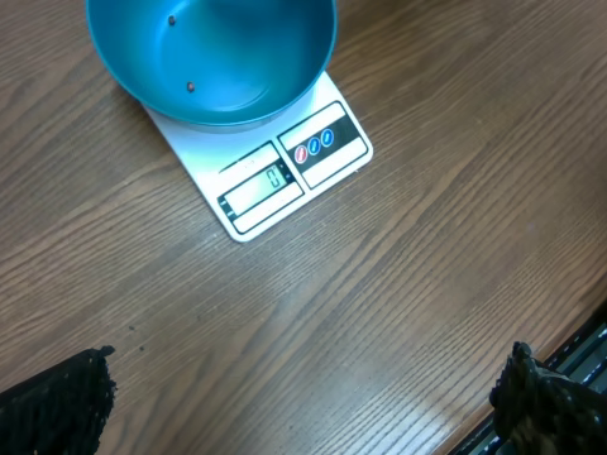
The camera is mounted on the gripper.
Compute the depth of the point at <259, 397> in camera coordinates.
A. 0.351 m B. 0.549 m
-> A.
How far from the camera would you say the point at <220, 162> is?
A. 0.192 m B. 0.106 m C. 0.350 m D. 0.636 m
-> C.
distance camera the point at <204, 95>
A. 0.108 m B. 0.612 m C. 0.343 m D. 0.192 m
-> C.
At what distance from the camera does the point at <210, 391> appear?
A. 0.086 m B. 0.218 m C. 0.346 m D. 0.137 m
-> C.
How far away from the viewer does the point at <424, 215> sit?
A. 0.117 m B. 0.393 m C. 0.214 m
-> B.
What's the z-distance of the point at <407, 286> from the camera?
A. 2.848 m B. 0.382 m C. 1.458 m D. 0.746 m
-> B.
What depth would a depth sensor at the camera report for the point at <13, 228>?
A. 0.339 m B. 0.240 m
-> A.
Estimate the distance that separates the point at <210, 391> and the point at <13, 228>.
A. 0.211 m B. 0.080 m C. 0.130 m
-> A.
